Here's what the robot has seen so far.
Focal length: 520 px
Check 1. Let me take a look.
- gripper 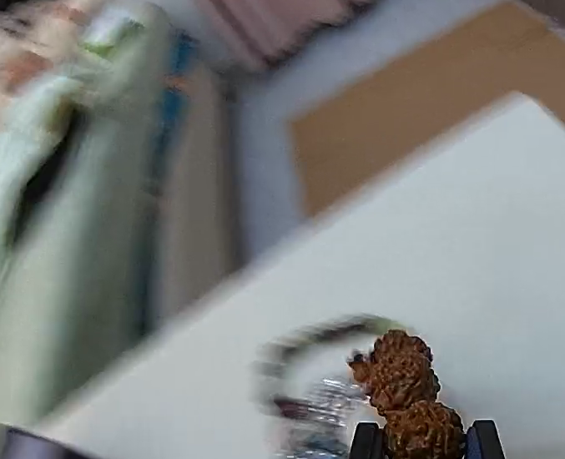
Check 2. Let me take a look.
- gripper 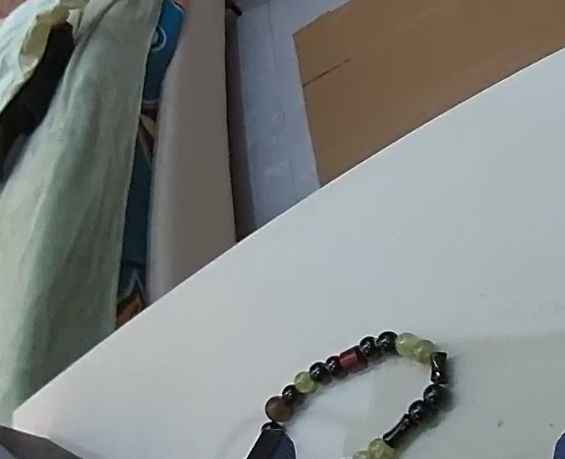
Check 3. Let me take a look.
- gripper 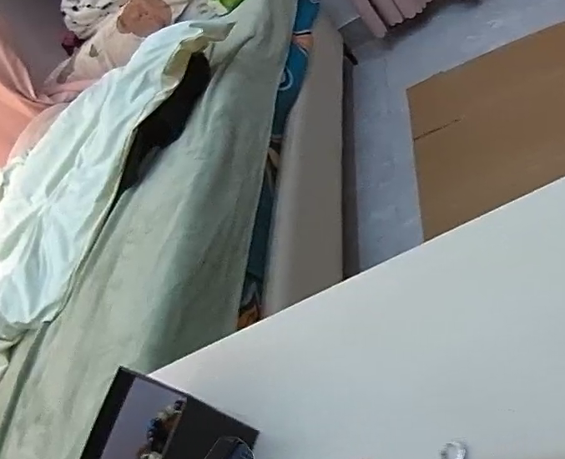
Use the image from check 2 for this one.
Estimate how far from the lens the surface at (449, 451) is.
140 mm
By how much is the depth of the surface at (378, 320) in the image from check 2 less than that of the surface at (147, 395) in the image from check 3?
177 mm
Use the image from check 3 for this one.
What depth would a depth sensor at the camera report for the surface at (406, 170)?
1104 mm
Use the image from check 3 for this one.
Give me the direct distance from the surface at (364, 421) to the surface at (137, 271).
404 mm
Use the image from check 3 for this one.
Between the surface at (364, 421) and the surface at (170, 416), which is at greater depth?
the surface at (170, 416)
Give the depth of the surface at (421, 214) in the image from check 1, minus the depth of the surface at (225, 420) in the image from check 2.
40 mm
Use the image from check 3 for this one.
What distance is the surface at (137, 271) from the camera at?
594 mm
